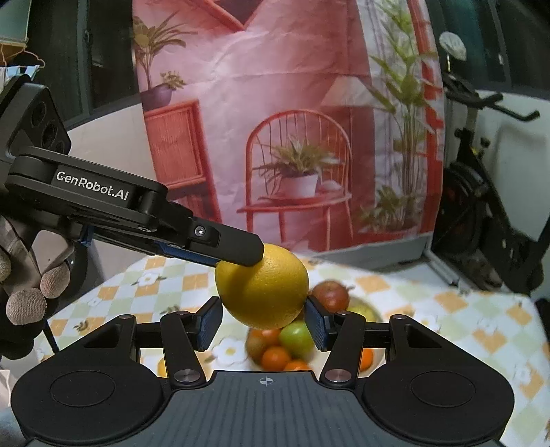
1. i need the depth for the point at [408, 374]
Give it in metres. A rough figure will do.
0.05 metres.
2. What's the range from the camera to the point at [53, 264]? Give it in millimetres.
The camera is 113 millimetres from the point at [53, 264].
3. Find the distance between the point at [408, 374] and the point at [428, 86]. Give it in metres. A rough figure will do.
approx 1.23 metres
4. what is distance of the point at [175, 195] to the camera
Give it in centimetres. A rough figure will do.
91 centimetres or so.
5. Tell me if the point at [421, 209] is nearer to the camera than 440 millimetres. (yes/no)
No.
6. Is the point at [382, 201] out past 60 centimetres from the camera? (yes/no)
Yes.
